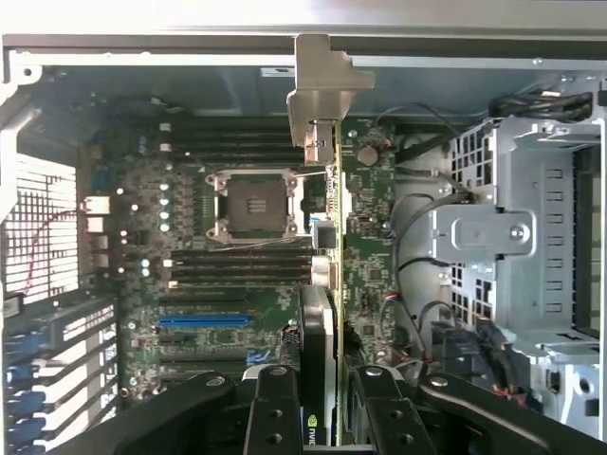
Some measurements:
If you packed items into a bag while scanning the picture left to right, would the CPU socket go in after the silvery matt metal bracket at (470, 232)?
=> no
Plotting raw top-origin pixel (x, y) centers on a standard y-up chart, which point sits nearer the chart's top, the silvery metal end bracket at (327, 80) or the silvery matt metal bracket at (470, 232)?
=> the silvery matt metal bracket
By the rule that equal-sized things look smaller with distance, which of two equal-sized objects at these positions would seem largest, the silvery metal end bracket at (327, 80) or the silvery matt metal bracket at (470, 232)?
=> the silvery metal end bracket
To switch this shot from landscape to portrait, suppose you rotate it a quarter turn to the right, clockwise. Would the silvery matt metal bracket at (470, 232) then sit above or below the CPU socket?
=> below
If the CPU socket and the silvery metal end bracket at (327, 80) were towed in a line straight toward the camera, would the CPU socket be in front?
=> no
